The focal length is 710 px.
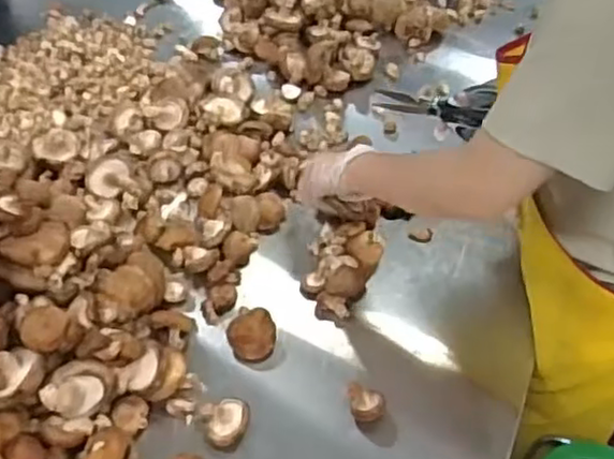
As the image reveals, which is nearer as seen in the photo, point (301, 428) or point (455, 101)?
point (301, 428)

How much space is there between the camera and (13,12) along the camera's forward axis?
1.38 meters

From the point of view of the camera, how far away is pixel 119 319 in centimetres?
77.7

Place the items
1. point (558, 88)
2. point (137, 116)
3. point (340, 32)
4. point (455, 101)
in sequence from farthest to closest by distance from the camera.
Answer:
point (340, 32) > point (137, 116) > point (455, 101) > point (558, 88)

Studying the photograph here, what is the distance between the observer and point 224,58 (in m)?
1.24

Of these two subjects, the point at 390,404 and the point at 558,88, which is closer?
the point at 558,88

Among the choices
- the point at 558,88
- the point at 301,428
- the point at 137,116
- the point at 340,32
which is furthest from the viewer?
the point at 340,32

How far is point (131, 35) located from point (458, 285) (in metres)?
0.74

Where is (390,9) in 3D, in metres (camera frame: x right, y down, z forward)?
(0.149, -0.393, 1.278)

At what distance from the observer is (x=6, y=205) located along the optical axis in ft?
2.27

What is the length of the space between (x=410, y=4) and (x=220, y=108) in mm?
433

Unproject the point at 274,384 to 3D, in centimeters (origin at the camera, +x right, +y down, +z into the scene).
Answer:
(-3.7, 17.5, 80.1)

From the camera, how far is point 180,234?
0.93 metres

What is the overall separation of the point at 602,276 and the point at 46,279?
566 mm

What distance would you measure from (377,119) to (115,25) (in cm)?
51.2

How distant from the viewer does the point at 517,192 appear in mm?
657

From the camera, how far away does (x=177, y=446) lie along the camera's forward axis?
29.93 inches

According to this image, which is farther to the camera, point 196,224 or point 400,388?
point 196,224

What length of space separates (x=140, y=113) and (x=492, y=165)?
614 mm

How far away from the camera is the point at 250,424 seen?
760 millimetres

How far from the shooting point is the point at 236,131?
3.498 ft

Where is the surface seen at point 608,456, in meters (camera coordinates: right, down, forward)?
(0.357, 0.269, 0.822)

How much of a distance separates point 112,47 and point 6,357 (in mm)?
695
